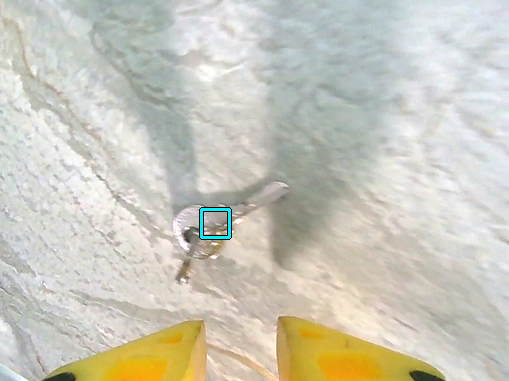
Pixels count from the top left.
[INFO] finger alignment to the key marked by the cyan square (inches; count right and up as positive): (-0.3, +1.0)
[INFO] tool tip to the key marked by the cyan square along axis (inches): 0.6
